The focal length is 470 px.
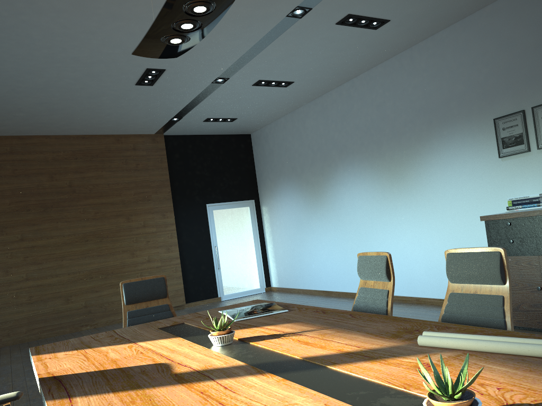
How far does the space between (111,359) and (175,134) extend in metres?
8.03

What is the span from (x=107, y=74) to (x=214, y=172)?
445 centimetres

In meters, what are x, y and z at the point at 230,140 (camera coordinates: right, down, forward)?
(-0.93, -1.92, 10.74)

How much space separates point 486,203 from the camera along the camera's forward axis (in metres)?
5.91

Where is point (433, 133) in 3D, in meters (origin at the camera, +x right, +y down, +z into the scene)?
(2.26, -1.26, 6.50)

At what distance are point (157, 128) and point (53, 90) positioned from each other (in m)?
2.92

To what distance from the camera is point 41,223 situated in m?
8.59

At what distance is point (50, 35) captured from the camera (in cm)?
490

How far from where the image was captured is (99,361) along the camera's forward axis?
2.50 meters

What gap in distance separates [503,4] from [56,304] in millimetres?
8380

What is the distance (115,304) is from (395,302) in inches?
208

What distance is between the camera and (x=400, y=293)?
7366 millimetres

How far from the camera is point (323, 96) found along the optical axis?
28.0 feet

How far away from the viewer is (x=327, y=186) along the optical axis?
28.6 ft

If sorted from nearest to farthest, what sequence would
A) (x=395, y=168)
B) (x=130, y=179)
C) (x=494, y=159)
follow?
(x=494, y=159) < (x=395, y=168) < (x=130, y=179)

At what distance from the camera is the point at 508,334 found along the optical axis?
1.99 m

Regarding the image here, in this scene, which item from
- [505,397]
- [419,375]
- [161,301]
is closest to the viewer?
[505,397]

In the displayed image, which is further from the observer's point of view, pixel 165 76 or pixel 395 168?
pixel 395 168

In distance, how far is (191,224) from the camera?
10.1m

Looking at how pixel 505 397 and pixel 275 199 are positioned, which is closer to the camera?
pixel 505 397

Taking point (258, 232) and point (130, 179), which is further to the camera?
point (258, 232)

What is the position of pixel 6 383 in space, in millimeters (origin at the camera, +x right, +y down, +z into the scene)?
(-3136, 1883, 5551)

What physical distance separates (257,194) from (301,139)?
2.18 m
